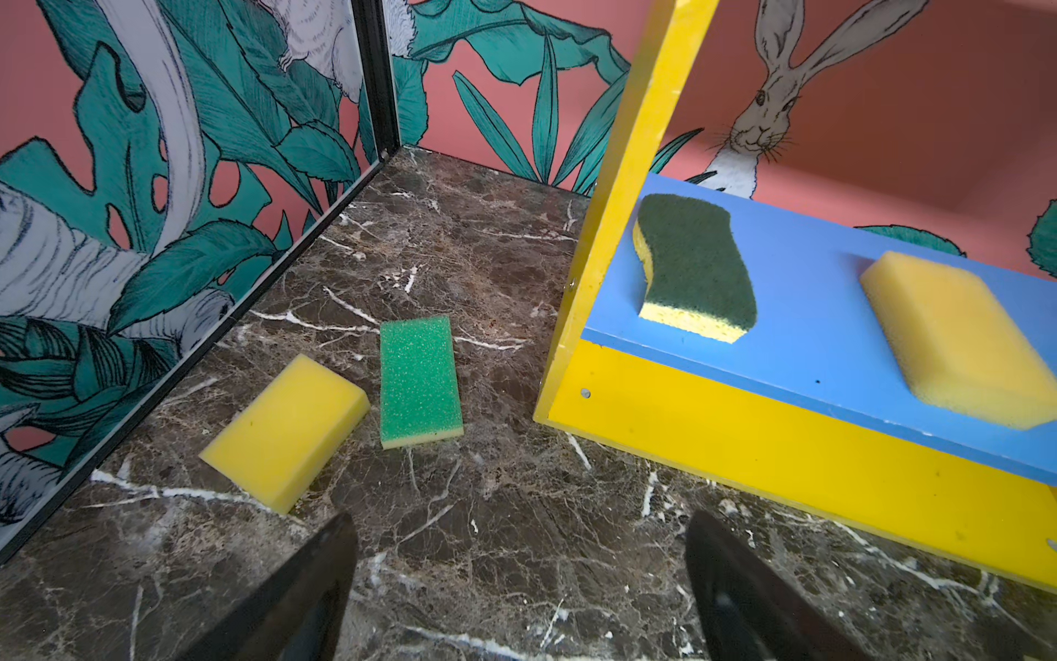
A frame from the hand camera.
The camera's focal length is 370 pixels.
Operator: How much is the width of the bright green sponge located at (x=420, y=379)? In inches, please. Leave out the unit.
Robot: 2.6
Operator: Which is the closer of the two, the loose yellow sponge located at (x=287, y=427) or the bright green sponge located at (x=420, y=379)?
Robot: loose yellow sponge
Operator: Along whichever side is longest, how long is the bright green sponge located at (x=420, y=379)? In inches, please. Leave out the unit.
Robot: 4.5
Operator: Estimate the real-world distance between the bright green sponge located at (x=420, y=379) and the loose yellow sponge located at (x=287, y=427). In inches, please. Leave out the unit.
Robot: 4.2
